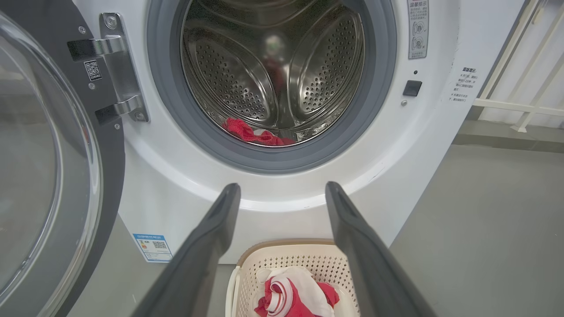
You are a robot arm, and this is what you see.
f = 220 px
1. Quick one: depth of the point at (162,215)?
0.414m
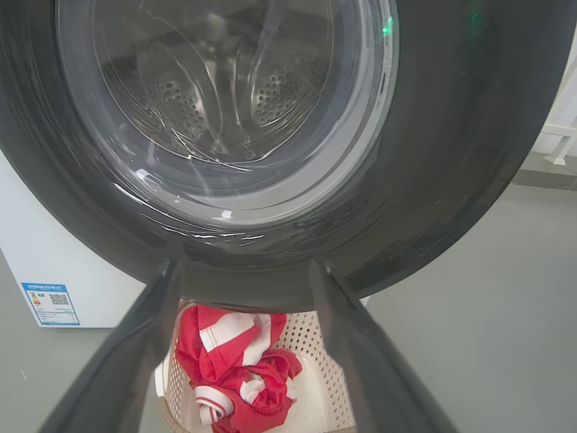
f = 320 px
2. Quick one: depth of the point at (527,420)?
0.627m
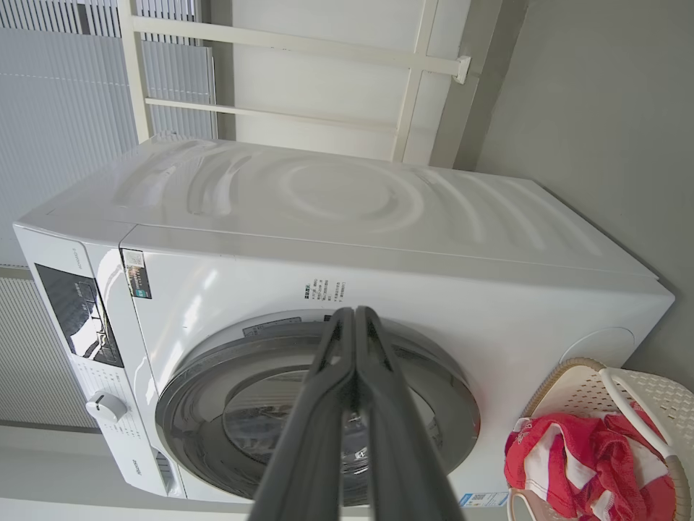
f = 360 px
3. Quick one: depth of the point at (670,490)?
0.386m
